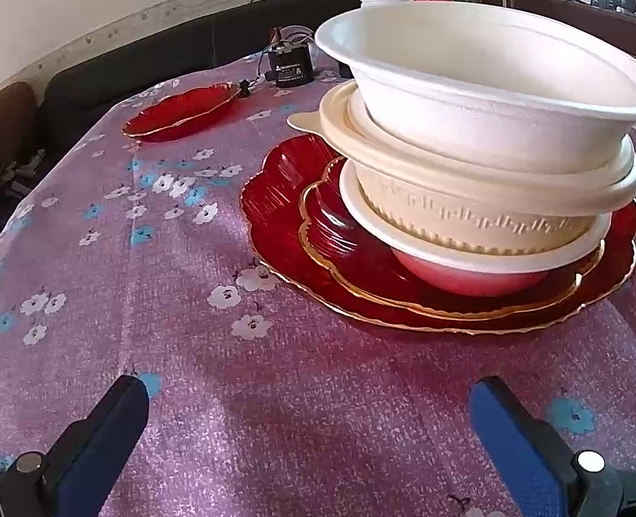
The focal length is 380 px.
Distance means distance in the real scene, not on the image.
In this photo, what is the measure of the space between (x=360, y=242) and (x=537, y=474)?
140 mm

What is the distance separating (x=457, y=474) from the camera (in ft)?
0.368

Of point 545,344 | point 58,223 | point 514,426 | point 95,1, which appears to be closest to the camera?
point 514,426

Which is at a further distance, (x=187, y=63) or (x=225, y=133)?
(x=187, y=63)

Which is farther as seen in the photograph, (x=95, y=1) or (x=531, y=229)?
(x=95, y=1)

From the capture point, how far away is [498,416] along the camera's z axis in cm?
8.7

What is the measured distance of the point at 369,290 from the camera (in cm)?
15.5

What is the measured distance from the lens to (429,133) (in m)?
0.116

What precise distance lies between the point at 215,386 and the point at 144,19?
1854 mm

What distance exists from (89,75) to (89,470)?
178.6 cm

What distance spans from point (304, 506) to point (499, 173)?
0.125 m

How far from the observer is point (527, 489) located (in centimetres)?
6.6

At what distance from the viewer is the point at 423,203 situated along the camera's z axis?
12.4cm

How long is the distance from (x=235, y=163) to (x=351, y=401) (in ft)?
0.829

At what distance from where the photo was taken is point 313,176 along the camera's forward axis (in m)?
0.228

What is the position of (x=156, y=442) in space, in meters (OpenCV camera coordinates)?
(-0.067, 0.076, 0.135)

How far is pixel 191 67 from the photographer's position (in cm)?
137.4

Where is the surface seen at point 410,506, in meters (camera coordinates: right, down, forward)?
(0.032, 0.083, 0.107)

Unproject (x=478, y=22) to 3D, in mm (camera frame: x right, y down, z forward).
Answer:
(90, -132, 172)

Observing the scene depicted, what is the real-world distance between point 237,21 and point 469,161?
1609 mm

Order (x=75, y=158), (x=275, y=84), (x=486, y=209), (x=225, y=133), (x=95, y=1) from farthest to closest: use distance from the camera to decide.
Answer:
(x=95, y=1)
(x=275, y=84)
(x=75, y=158)
(x=225, y=133)
(x=486, y=209)

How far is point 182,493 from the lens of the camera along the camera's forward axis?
4.60 inches

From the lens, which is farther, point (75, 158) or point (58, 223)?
point (75, 158)
